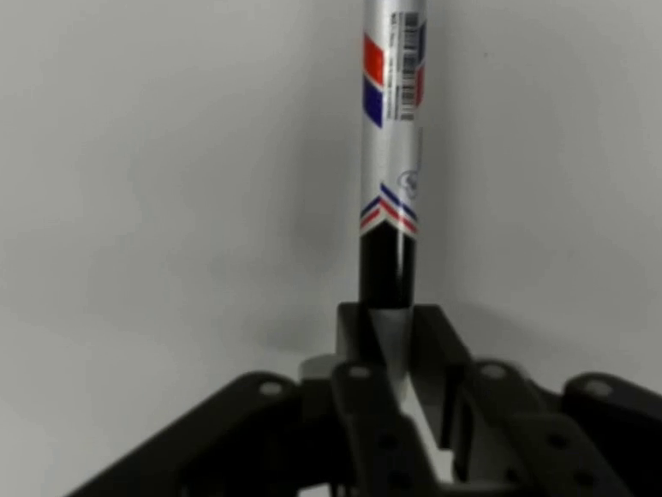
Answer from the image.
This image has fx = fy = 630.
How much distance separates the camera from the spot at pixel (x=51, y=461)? Approximately 8.5 inches
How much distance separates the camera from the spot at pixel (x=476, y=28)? Approximately 6.9 inches
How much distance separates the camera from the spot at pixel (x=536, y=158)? Approximately 7.3 inches
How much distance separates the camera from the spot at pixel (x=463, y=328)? Approximately 7.9 inches
